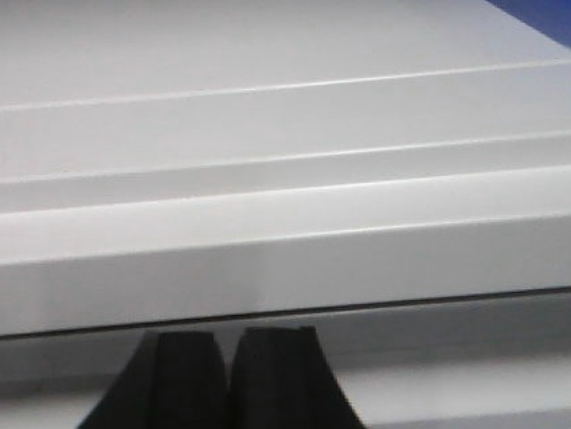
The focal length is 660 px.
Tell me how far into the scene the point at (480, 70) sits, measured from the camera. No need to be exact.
Seen from the camera, the point at (480, 70) lies at a depth of 24 centimeters.
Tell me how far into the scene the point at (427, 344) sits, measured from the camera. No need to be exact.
Seen from the camera, the point at (427, 344) lies at a depth of 20 centimeters.
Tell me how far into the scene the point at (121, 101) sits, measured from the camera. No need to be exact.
Seen from the camera, the point at (121, 101) lies at a depth of 23 centimeters.
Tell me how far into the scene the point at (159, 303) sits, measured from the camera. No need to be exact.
Seen from the camera, the point at (159, 303) lies at a depth of 17 centimeters.
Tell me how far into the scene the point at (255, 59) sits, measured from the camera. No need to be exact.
Seen from the camera, the point at (255, 59) lies at a depth of 26 centimeters.
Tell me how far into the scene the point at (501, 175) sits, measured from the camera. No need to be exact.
Seen from the camera, the point at (501, 175) lies at a depth of 19 centimeters.
